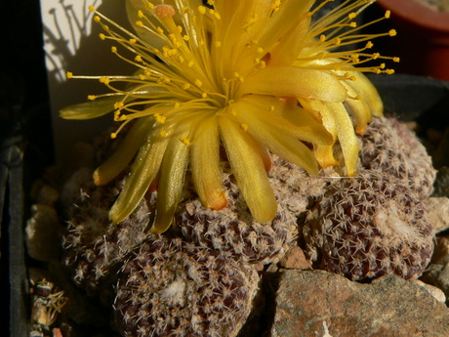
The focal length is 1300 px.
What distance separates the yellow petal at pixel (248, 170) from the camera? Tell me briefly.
Close to 13.6 cm.

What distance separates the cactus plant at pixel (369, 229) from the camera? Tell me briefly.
Close to 14.0 cm.

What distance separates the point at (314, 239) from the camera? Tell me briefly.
Close to 14.3 cm.

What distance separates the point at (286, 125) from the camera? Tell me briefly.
Close to 13.7 cm.

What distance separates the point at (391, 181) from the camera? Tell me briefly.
Close to 14.6 cm.

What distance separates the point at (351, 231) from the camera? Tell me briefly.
Close to 14.1 cm.

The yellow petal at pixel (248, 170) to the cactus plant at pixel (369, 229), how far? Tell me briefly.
Best guess: 1.5 cm.

